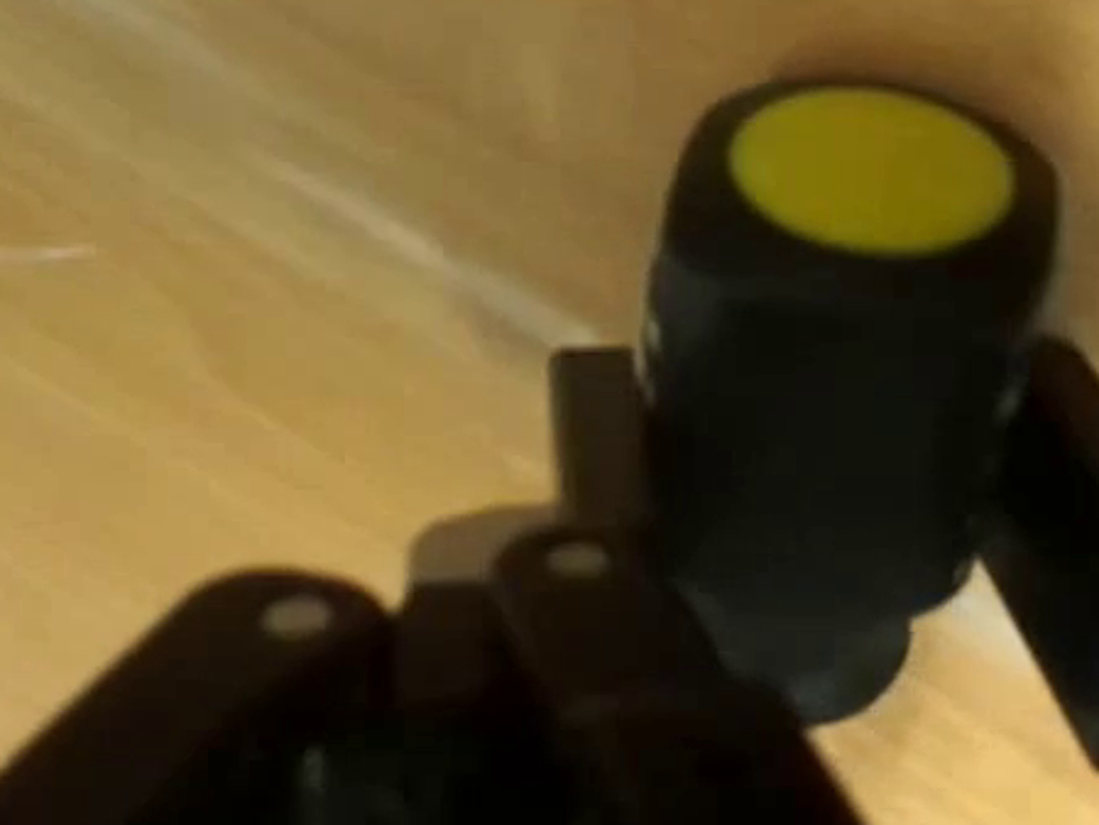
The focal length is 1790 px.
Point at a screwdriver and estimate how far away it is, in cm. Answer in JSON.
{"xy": [867, 177], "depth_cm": 14.3}
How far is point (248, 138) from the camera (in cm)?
17.1
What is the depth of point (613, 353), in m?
0.163
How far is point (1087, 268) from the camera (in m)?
0.157
